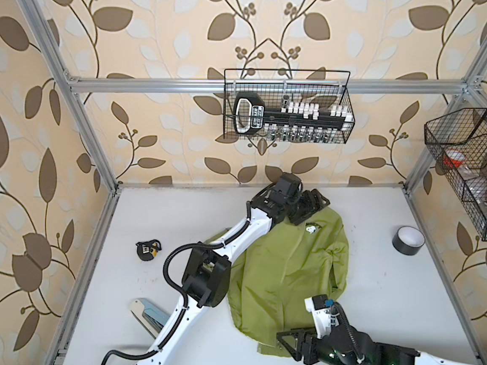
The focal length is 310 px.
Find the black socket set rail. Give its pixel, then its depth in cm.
(289, 121), 86.0 cm
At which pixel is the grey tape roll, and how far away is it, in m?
(407, 240), 1.059 m
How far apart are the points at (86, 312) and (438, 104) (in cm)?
127.2
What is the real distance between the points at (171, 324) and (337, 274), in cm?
48.8
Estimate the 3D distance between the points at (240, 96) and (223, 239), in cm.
38.7
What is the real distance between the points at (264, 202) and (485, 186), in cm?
57.5
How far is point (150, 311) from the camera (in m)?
0.88
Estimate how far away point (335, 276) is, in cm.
89.7
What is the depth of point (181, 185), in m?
1.24
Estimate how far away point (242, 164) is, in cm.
119.2
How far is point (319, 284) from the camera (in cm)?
86.8
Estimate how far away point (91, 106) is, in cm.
100.8
